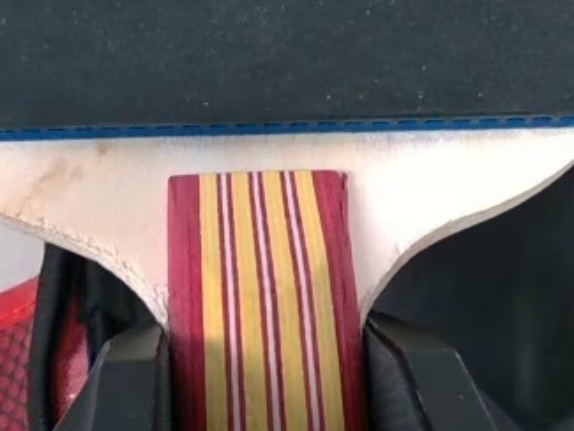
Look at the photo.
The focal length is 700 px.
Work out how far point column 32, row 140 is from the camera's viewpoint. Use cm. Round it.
10 centimeters.
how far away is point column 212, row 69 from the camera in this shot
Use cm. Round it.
11 centimeters.
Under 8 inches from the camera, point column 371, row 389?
Yes.
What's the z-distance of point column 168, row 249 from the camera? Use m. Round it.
0.09 meters.
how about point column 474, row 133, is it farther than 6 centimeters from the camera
Yes.
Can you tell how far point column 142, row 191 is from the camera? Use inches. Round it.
4 inches.
